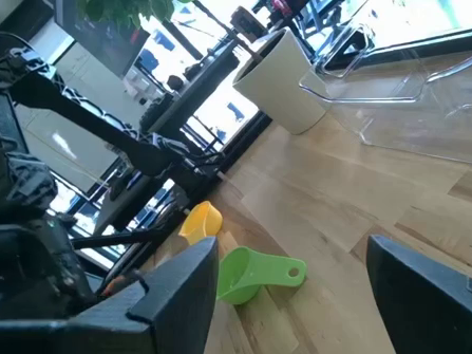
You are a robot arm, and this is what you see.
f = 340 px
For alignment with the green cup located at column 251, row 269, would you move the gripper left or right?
left
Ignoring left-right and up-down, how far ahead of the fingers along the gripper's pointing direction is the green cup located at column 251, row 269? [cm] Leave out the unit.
21.7
